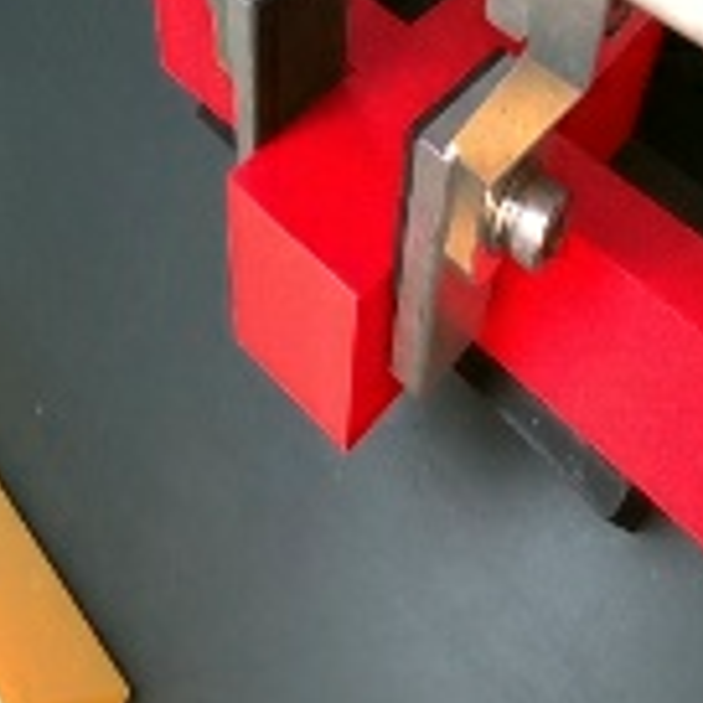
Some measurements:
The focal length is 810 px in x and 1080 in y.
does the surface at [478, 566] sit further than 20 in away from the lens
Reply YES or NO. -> NO.
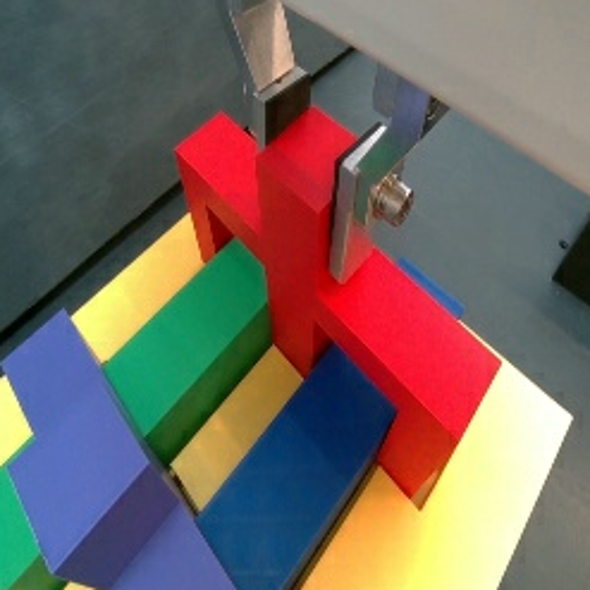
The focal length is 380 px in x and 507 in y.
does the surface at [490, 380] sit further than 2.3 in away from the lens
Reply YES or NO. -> YES.
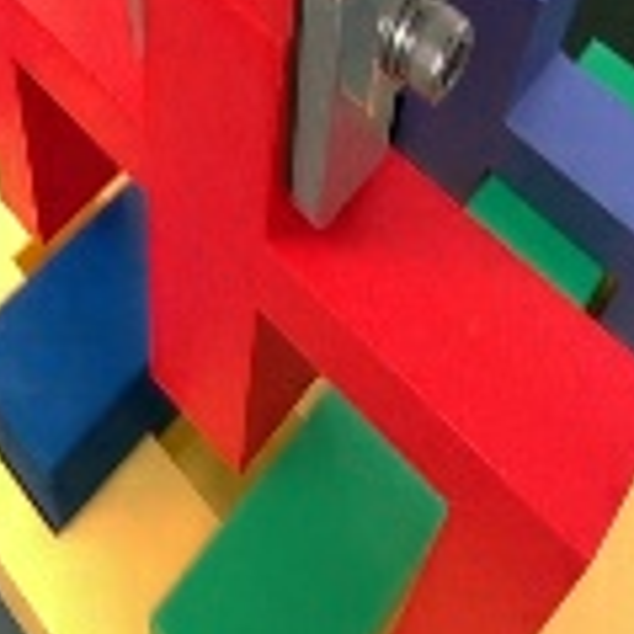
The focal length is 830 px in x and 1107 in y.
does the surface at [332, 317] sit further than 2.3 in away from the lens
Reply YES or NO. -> YES.
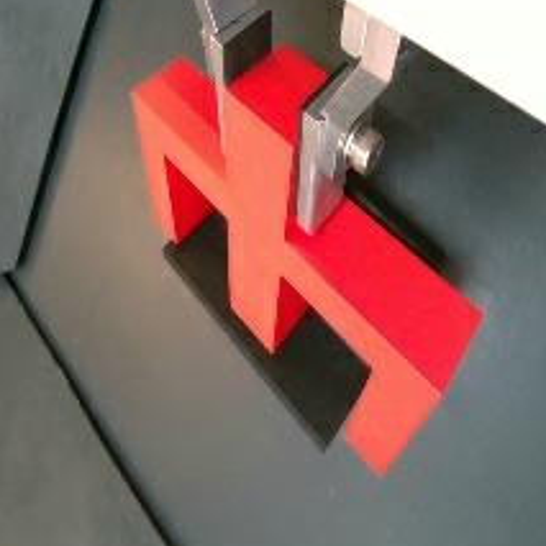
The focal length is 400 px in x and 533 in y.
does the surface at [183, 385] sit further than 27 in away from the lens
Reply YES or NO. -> NO.
